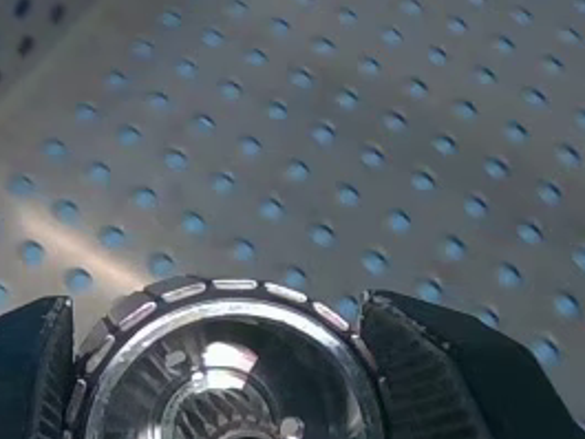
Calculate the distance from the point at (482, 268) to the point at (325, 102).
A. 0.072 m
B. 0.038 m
A.

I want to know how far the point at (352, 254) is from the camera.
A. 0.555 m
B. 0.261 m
B.

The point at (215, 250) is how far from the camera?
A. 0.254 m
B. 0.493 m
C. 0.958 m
A.

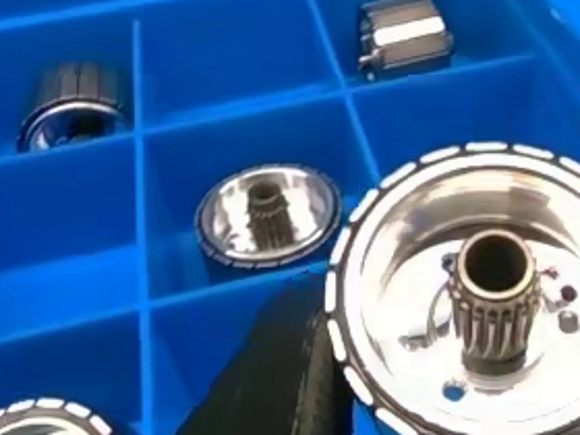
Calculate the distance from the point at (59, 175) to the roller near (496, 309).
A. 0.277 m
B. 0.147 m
B.

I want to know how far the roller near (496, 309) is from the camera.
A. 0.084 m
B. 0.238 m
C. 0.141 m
A.

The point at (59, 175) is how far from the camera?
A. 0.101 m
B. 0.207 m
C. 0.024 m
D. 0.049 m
B.

